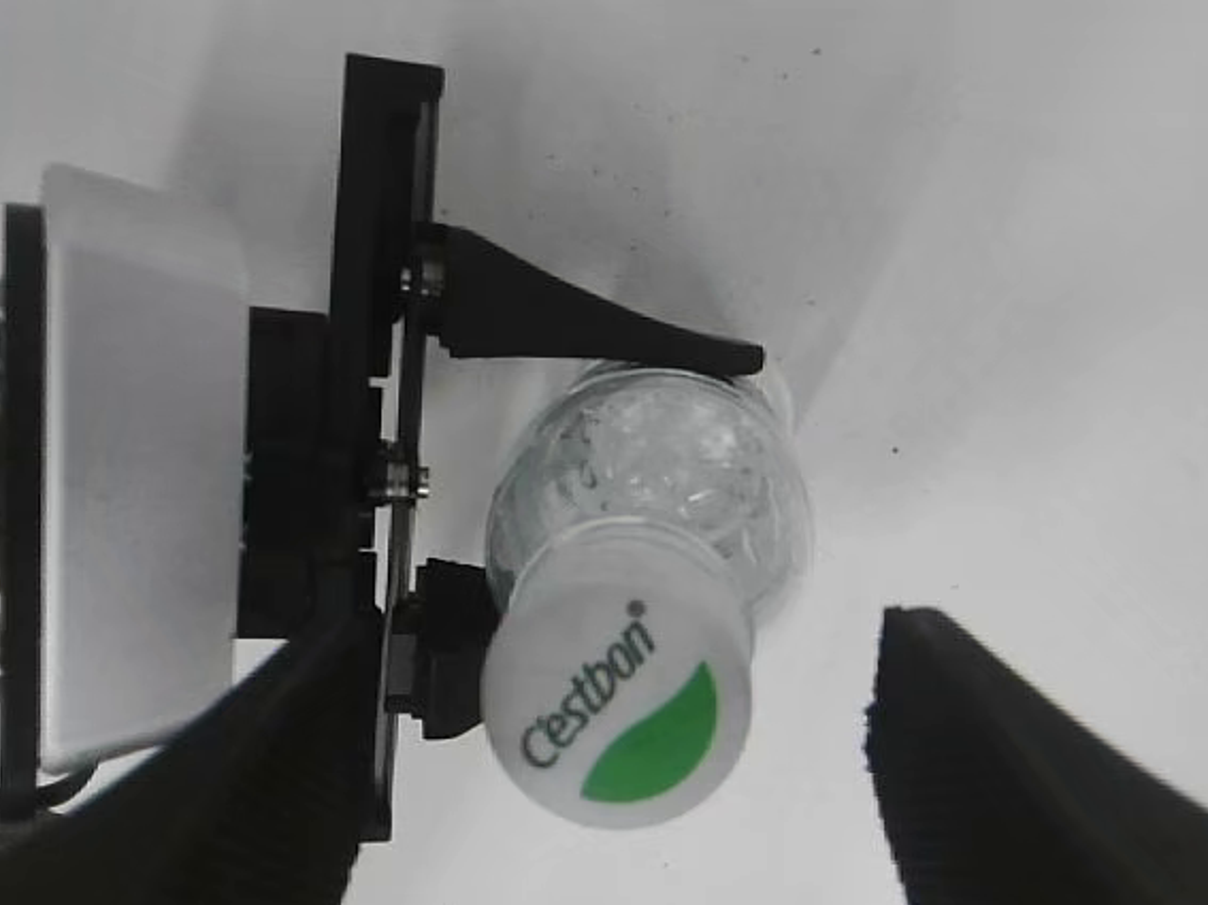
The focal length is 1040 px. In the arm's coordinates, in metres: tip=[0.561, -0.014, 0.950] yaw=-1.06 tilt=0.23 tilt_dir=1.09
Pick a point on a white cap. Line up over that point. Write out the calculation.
White cap: at (623, 644)
Going straight down, the gripper lands at: (625, 691)
Error right in the image ≈ -0.001 m
Error up in the image ≈ 0.007 m
Image right, in the arm's axes = (cos(yaw), sin(yaw)) = (cos(-1.06), sin(-1.06)) = (0.489, -0.872)
Image up, in the arm's axes = (-sin(yaw), cos(yaw)) = (0.872, 0.489)
Move = error right × image right + error up × image up = -0.001 × (0.489, -0.872) + 0.007 × (0.872, 0.489) = (0.006, 0.004) m
New position = tip + move = (0.561, -0.014) + (0.006, 0.004) = (0.567, -0.010) m
Length of the move = √(0.006² + 0.004²) = 0.007 m
Lined up to begin with (within 0.02 m)? 0.007 < 0.02, so yes
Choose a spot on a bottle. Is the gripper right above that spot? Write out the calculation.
Bottle: at (604, 576)
Going straight down, the gripper lands at: (625, 691)
Error right in the image ≈ -0.003 m
Error up in the image ≈ 0.013 m
Image right, in the arm's axes = (cos(yaw), sin(yaw)) = (cos(-1.06), sin(-1.06)) = (0.489, -0.872)
Image up, in the arm's axes = (-sin(yaw), cos(yaw)) = (0.872, 0.489)
Move = error right × image right + error up × image up = -0.003 × (0.489, -0.872) + 0.013 × (0.872, 0.489) = (0.010, 0.009) m
New position = tip + move = (0.561, -0.014) + (0.010, 0.009) = (0.571, -0.005) m
Length of the move = √(0.010² + 0.009²) = 0.013 m
Lined up (within 0.02 m)? 0.013 < 0.02, so yes
